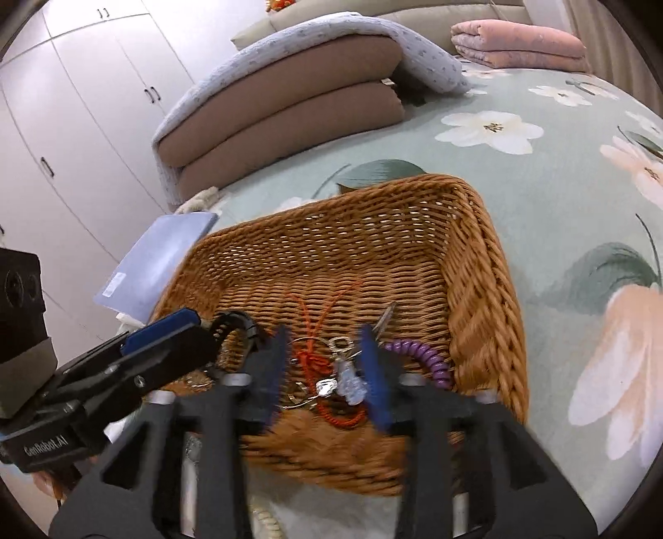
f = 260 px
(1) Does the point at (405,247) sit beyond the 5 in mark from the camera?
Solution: yep
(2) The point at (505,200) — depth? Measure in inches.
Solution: 8.2 in
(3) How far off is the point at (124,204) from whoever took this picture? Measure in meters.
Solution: 0.977 m
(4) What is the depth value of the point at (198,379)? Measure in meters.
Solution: 0.190 m
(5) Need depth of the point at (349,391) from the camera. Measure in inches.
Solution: 5.3 in
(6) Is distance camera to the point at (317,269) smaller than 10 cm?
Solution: nope
